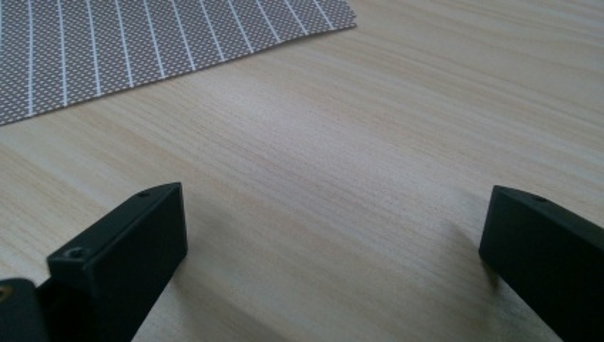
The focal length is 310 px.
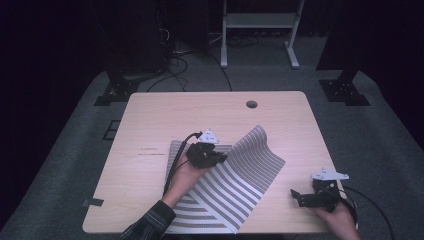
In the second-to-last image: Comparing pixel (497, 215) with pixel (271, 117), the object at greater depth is pixel (271, 117).
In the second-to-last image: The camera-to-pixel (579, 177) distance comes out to 11.0 cm.
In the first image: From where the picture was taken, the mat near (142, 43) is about 13.9 cm away.
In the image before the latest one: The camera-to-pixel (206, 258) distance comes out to 9.7 cm.
